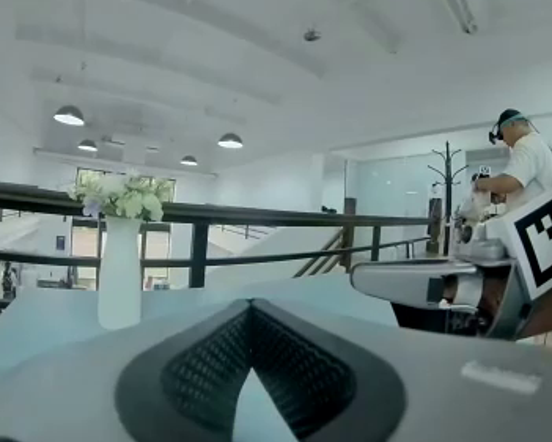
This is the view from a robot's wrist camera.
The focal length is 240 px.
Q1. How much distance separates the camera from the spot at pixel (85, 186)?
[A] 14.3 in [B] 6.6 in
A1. [A] 14.3 in

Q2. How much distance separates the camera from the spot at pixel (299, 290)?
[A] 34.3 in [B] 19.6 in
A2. [A] 34.3 in

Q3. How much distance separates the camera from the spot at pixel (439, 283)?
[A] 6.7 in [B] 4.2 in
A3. [A] 6.7 in

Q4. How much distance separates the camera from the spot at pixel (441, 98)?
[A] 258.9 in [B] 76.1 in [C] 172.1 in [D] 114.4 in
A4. [D] 114.4 in

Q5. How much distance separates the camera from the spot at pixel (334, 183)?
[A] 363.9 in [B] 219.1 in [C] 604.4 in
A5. [B] 219.1 in

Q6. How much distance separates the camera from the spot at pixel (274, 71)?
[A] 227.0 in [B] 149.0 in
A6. [B] 149.0 in

